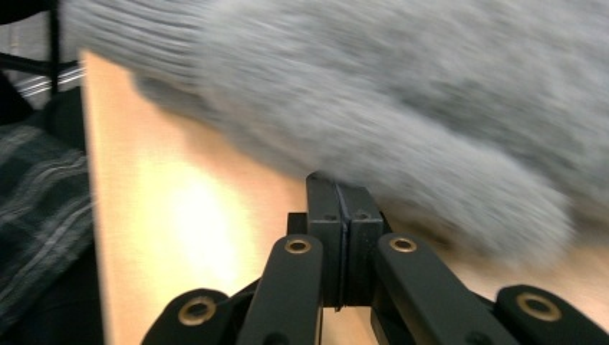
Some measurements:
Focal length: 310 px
<question>Looking at this photo, what's the depth of pixel x=542, y=214?</question>
<answer>9.4 cm</answer>
<question>Give the depth of pixel x=483, y=223 relative to the camera.</question>
<answer>9.4 cm</answer>
<question>Where along the depth axis is pixel x=217, y=158, counting from the camera?</question>
<answer>13.5 cm</answer>
<question>Estimate the real-world distance between pixel x=217, y=158 and pixel x=430, y=220.</question>
<answer>8.8 cm</answer>
<question>From the camera, how far is pixel x=493, y=112?</question>
<answer>10.4 cm</answer>
